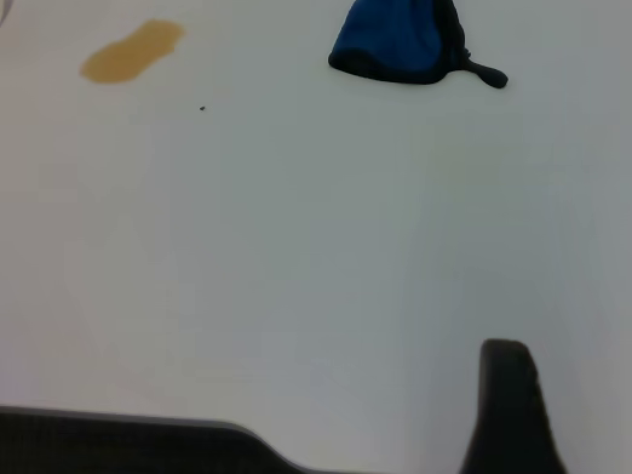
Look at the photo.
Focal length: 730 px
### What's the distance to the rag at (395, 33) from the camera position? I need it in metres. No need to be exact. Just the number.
0.62

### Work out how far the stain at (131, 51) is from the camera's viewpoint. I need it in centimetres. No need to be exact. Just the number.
63

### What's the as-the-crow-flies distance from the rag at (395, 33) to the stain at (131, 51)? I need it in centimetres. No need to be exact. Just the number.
23

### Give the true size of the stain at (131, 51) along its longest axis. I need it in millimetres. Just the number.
90

